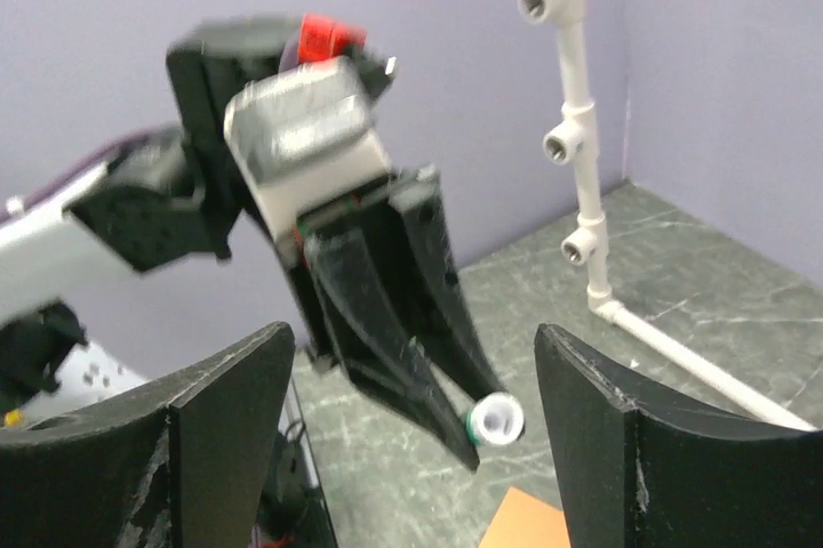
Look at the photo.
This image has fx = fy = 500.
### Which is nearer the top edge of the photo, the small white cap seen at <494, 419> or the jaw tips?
the jaw tips

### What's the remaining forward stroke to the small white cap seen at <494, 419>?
about 0.006 metres

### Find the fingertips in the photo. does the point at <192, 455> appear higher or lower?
lower

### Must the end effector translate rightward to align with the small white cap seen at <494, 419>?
yes

